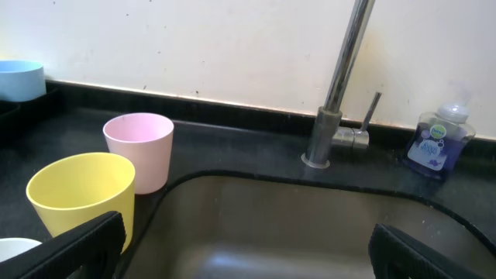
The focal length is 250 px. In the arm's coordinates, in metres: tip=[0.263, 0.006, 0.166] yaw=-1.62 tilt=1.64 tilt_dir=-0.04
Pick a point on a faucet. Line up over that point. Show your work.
Faucet: at (329, 135)
Spot straight below the gripper: below the image
Offset right in the image ≈ 0.104 m
Offset up in the image ≈ 0.247 m
Image right, in the arm's axes = (cos(yaw), sin(yaw)) = (cos(-1.62), sin(-1.62)) = (-0.049, -0.999)
Image up, in the arm's axes = (-sin(yaw), cos(yaw)) = (0.999, -0.049)
Move = offset right * image right + offset up * image up = 0.104 * (-0.049, -0.999) + 0.247 * (0.999, -0.049) = (0.242, -0.116) m
Goal = tip + move = (0.263, 0.006) + (0.242, -0.116) = (0.505, -0.110) m
Length of the move = sqrt(0.242^2 + (-0.116)^2) = 0.268 m
Lined up to begin with (within 0.02 m)? 0.268 >= 0.02, so no
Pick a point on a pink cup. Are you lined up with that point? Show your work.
Pink cup: at (136, 132)
Spot straight below the gripper: below the image
Offset right in the image ≈ -0.140 m
Offset up in the image ≈ 0.185 m
Image right, in the arm's axes = (cos(yaw), sin(yaw)) = (cos(-1.62), sin(-1.62)) = (-0.049, -0.999)
Image up, in the arm's axes = (-sin(yaw), cos(yaw)) = (0.999, -0.049)
Move = offset right * image right + offset up * image up = -0.140 * (-0.049, -0.999) + 0.185 * (0.999, -0.049) = (0.192, 0.131) m
Goal = tip + move = (0.263, 0.006) + (0.192, 0.131) = (0.455, 0.137) m
Length of the move = sqrt(0.192^2 + 0.131^2) = 0.232 m
Lined up (within 0.02 m)? 0.232 >= 0.02, so no
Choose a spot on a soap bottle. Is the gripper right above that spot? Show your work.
Soap bottle: at (443, 132)
Spot straight below the gripper: below the image
Offset right in the image ≈ 0.271 m
Offset up in the image ≈ 0.269 m
Image right, in the arm's axes = (cos(yaw), sin(yaw)) = (cos(-1.62), sin(-1.62)) = (-0.049, -0.999)
Image up, in the arm's axes = (-sin(yaw), cos(yaw)) = (0.999, -0.049)
Move = offset right * image right + offset up * image up = 0.271 * (-0.049, -0.999) + 0.269 * (0.999, -0.049) = (0.255, -0.284) m
Goal = tip + move = (0.263, 0.006) + (0.255, -0.284) = (0.518, -0.278) m
Length of the move = sqrt(0.255^2 + (-0.284)^2) = 0.382 m
Lined up (within 0.02 m)? 0.382 >= 0.02, so no
